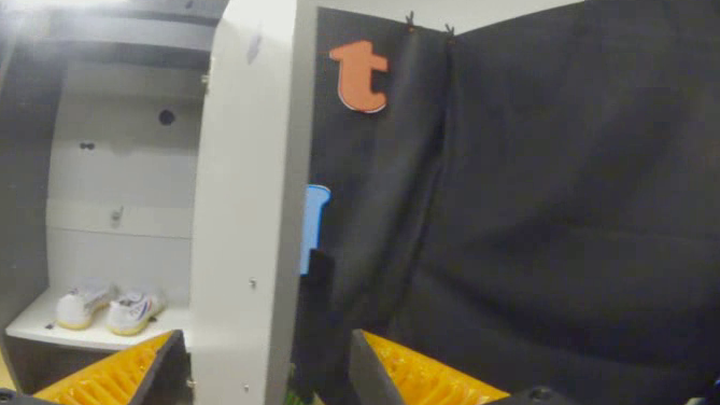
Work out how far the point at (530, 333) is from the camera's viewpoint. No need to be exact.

31 inches

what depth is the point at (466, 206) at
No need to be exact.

40 inches

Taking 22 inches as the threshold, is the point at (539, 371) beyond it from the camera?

yes

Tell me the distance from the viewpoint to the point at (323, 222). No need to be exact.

40 inches

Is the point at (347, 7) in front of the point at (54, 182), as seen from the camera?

no

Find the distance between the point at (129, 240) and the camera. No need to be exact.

26 inches

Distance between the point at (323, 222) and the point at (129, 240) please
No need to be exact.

21 inches

